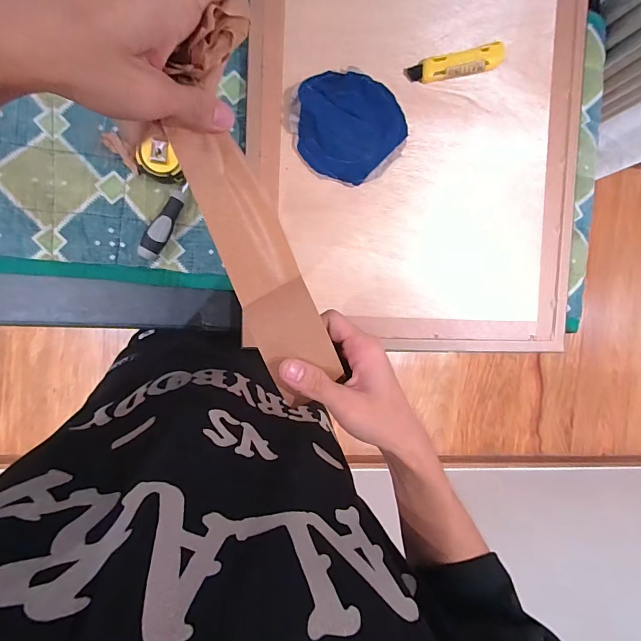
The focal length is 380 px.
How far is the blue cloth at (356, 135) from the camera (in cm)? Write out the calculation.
Edges: (291, 125), (407, 125)
Real span parallel to the image plane ≈ 16.2 cm
Apparent span = 407 − 291 = 116 px
Depth = focal length × real span ÷ apparent span = 380 × 16.2 ÷ 116 = 53.1 cm
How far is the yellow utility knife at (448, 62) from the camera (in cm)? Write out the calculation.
Edges: (405, 77), (505, 53)
Real span parallel to the image plane ≈ 14.8 cm
Apparent span = √((505 − 405)² + (77 − 53)²) = 103 px
Depth = focal length × real span ÷ apparent span = 380 × 14.8 ÷ 103 = 54.6 cm
